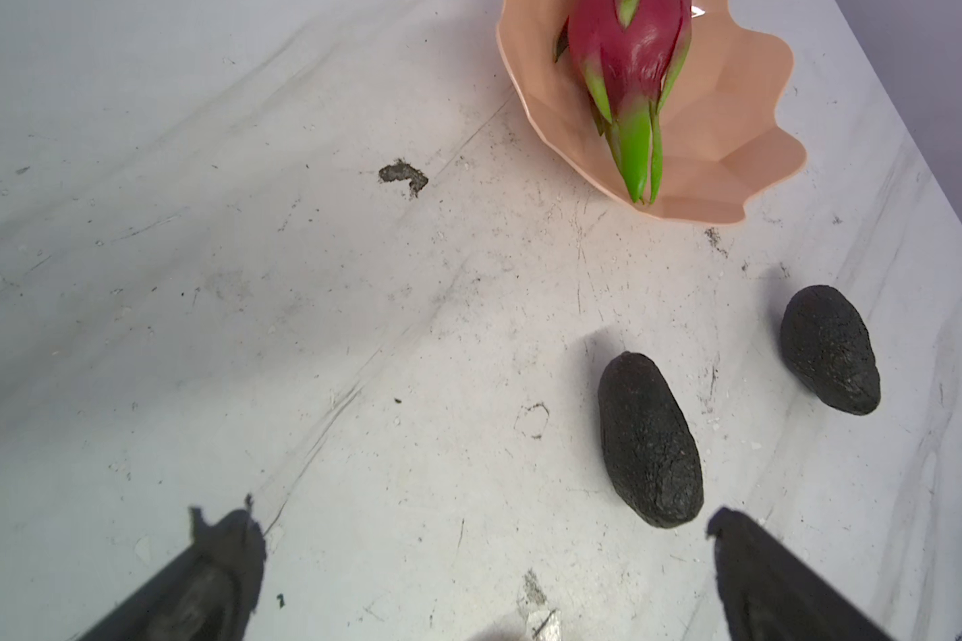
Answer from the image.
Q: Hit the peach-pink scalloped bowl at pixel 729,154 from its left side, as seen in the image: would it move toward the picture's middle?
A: no
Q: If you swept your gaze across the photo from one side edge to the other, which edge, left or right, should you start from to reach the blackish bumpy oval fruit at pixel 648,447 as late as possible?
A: left
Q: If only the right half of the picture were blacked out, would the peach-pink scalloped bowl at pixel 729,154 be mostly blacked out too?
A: yes
